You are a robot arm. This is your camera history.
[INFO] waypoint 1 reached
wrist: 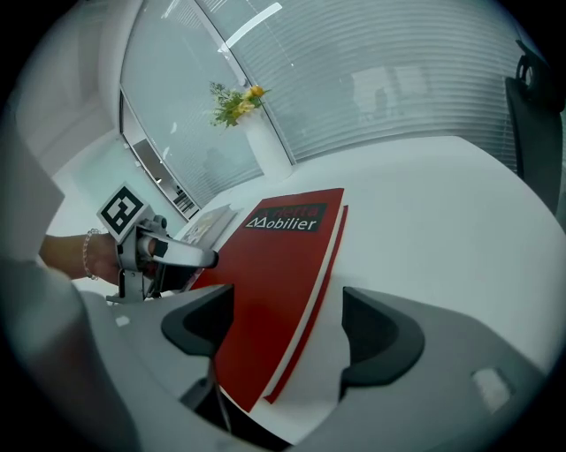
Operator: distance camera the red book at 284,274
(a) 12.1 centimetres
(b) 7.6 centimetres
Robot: a
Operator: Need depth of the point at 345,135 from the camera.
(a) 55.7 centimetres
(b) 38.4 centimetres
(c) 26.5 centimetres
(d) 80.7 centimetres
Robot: b
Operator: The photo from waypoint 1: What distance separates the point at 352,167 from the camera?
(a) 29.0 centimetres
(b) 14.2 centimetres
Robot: a
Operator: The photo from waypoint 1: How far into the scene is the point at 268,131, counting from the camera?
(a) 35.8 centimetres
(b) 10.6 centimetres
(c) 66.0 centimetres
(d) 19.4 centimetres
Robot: a
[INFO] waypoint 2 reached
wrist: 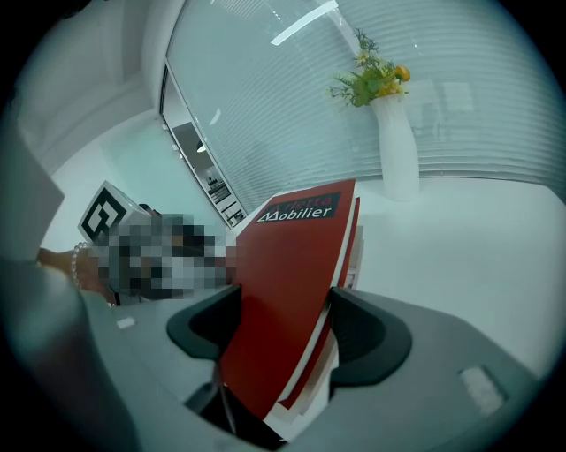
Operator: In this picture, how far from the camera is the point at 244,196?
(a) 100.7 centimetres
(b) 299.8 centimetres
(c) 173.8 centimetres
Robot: a
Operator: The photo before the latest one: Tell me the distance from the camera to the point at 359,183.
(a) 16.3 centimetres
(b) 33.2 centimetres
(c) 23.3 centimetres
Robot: c
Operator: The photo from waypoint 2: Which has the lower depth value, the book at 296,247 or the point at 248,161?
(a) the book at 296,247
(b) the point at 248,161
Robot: a
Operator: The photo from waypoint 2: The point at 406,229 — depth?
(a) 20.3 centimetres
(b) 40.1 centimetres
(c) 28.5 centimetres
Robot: a
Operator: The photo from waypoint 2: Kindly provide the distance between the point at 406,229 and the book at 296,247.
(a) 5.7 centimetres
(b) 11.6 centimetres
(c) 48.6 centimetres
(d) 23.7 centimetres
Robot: d
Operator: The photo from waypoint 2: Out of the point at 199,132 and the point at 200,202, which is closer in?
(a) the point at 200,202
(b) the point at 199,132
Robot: b
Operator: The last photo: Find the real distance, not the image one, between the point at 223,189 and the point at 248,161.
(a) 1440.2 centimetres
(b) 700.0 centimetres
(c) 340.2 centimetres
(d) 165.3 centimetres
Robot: d
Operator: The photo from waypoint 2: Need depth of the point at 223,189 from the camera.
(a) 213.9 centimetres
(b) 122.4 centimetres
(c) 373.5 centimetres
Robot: a
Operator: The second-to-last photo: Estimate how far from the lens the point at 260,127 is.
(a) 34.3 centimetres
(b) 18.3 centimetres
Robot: a
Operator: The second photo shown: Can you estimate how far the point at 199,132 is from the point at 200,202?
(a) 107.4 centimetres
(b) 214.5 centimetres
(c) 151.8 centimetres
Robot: a
